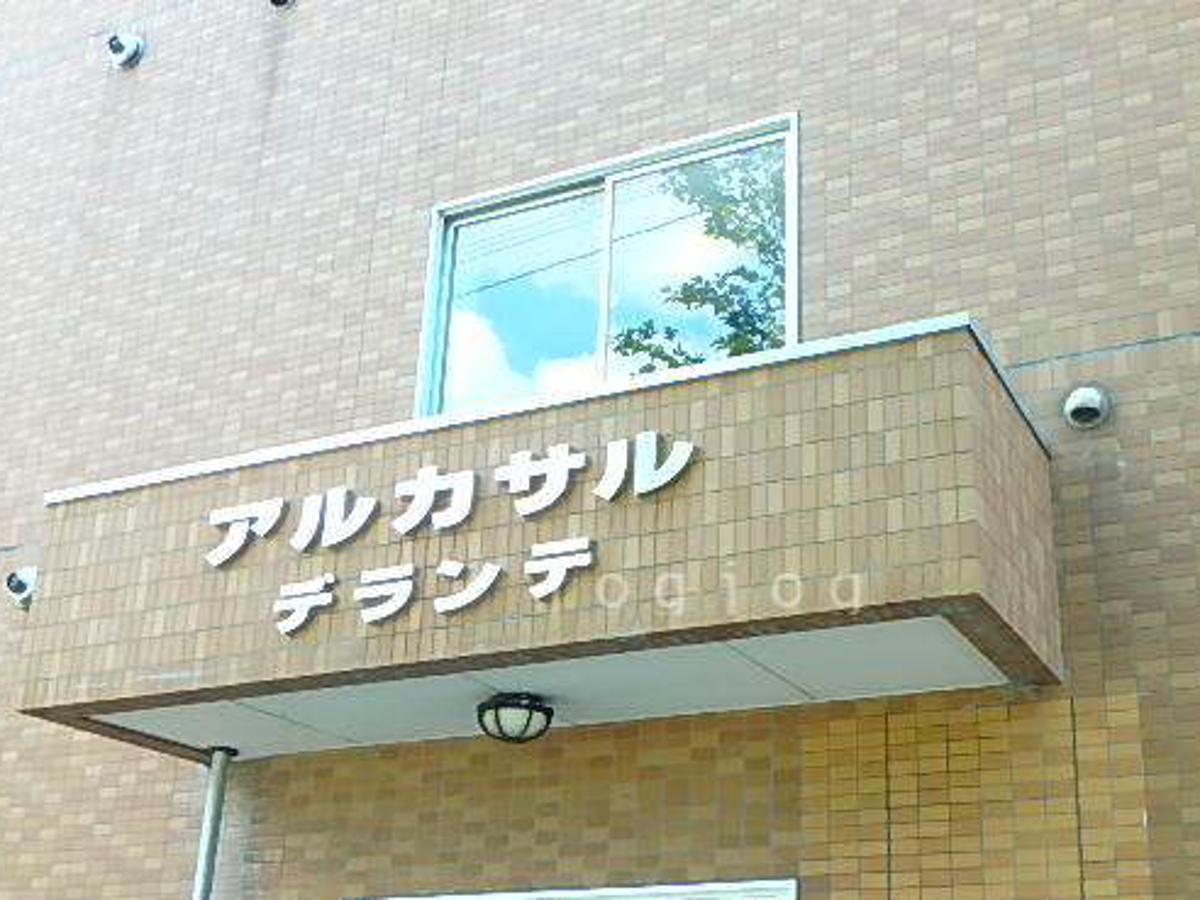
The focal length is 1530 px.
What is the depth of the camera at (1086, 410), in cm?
497.9
